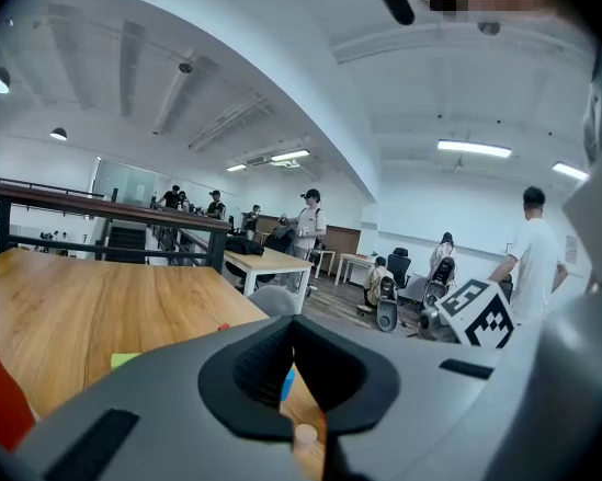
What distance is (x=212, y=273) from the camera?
2.372 ft

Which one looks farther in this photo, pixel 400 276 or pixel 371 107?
pixel 400 276

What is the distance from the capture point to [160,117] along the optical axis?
2763 mm

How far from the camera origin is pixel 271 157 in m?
3.923

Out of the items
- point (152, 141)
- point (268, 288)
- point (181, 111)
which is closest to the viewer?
point (268, 288)

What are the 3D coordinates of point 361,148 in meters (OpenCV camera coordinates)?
(1.011, -1.517, 2.448)

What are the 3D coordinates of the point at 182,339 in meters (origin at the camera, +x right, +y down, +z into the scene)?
(-0.257, 0.220, 0.281)

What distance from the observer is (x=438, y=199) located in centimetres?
313.0

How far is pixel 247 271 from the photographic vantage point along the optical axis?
1116 mm

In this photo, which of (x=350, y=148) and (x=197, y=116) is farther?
(x=197, y=116)

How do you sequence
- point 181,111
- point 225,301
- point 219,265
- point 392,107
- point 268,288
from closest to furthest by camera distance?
point 225,301 → point 268,288 → point 219,265 → point 392,107 → point 181,111

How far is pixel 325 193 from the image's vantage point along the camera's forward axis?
15.274ft

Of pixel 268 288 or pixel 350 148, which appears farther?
pixel 350 148

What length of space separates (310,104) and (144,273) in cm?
185.4

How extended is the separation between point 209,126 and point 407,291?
6.233 meters

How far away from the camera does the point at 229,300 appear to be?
0.525m

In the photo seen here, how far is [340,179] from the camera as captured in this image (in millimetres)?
4478

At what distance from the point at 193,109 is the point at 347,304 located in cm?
531.1

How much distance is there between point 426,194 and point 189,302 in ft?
14.708

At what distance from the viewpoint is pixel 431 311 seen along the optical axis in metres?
0.157

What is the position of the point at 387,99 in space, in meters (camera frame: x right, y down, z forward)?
(1.420, -2.249, 1.991)

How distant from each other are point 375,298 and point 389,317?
0.389 metres

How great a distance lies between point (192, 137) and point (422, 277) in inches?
287.56
